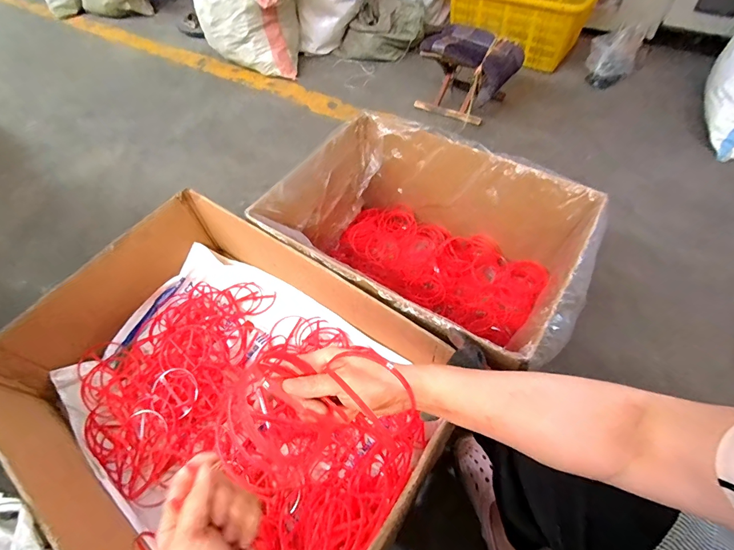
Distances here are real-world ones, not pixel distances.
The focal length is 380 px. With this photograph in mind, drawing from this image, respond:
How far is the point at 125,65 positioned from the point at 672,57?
2.44m

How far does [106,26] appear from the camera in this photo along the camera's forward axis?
2091 millimetres

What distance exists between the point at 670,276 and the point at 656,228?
17.1 centimetres

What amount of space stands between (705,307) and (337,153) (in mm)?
1021

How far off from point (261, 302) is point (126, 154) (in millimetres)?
985

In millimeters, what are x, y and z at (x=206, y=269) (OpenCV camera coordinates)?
(-355, -12, 845)

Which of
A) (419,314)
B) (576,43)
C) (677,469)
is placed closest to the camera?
(677,469)

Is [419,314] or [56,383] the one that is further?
[56,383]

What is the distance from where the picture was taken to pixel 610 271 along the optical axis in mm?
1029

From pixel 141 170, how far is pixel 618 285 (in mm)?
1528

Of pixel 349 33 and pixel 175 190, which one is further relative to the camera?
pixel 349 33

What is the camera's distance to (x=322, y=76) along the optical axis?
1.71 meters

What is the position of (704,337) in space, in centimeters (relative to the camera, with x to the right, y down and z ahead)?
(83.0, 15.4, 94.1)

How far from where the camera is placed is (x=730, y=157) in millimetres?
1307

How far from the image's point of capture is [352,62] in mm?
1709

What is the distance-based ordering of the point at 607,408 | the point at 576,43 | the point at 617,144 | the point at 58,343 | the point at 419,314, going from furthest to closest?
the point at 576,43
the point at 617,144
the point at 58,343
the point at 419,314
the point at 607,408

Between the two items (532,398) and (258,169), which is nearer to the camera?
(532,398)

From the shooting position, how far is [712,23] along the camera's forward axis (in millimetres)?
1543

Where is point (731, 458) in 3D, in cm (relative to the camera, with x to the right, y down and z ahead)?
(24.0, 12.1, 25.1)

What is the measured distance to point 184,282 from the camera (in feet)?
2.73

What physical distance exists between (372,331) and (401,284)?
263 mm

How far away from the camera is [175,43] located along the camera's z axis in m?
1.87

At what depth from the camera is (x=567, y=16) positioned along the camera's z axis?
5.011ft
